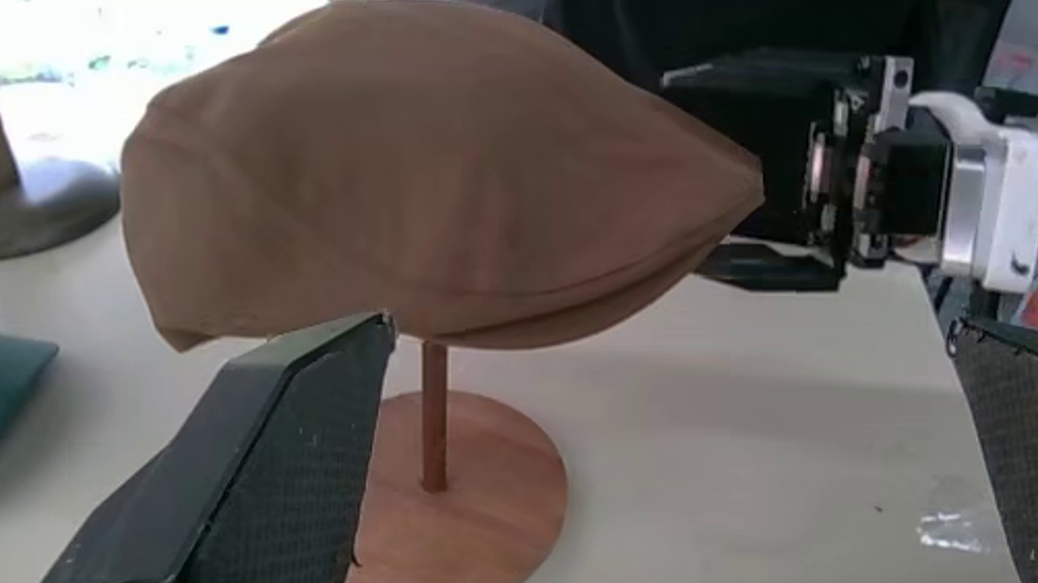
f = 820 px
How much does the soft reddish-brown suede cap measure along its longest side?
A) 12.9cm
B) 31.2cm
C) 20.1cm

C) 20.1cm

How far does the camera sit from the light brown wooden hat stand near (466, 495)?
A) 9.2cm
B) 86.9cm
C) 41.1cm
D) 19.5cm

C) 41.1cm

